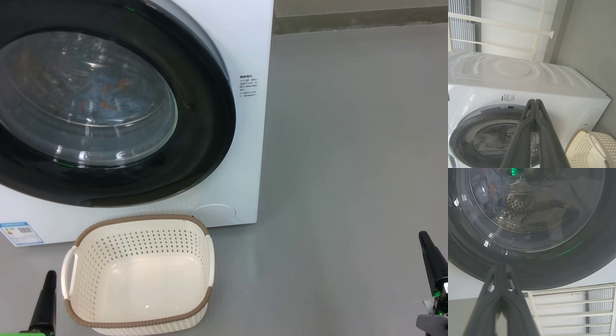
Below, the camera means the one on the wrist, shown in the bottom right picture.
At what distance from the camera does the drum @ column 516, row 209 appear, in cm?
39.0
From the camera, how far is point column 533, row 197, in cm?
37.6
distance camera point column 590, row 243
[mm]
387
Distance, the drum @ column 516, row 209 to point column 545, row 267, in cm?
15.5
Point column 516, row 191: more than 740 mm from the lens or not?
no
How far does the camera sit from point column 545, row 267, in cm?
41.1
